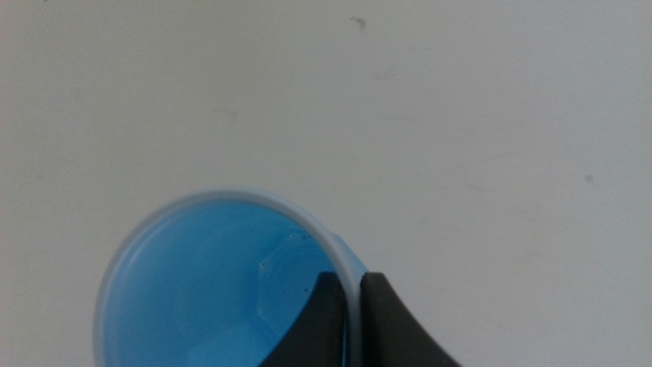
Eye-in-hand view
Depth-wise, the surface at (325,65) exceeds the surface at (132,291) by 17.5 centimetres.
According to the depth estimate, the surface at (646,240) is 27.0 centimetres from the camera.
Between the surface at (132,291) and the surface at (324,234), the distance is 16.6 centimetres.
